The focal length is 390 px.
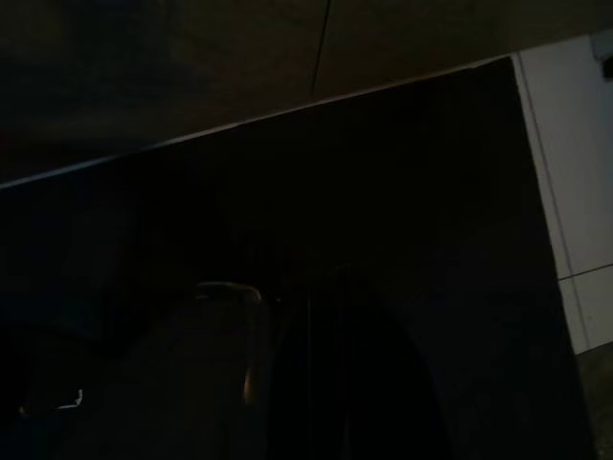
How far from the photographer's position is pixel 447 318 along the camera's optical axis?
628 mm

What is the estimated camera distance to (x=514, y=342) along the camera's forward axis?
2.096 ft

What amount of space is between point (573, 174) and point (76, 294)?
833 millimetres

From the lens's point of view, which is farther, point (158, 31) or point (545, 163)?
point (545, 163)

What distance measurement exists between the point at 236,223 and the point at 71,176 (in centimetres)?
26.3

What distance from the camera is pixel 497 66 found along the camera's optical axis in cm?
63.2

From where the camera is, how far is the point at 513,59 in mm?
636

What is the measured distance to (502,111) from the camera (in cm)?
63.7

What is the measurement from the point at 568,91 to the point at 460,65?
23.1cm

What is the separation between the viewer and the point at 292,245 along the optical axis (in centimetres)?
60.7

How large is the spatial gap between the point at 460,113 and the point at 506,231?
21.0cm

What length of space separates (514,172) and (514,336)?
275 mm

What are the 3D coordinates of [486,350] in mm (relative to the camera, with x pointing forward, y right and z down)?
(634, 294, 207)

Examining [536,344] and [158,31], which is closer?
[158,31]

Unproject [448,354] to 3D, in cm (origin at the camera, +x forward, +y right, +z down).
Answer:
(62.9, 23.0, 21.1)

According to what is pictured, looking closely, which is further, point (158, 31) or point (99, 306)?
point (99, 306)

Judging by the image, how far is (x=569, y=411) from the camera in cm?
64.5

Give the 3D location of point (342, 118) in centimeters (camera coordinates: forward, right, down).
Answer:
(61.1, 5.5, -16.8)

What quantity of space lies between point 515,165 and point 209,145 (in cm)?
50.3

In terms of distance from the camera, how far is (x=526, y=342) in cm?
64.1

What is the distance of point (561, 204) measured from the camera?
0.656 m
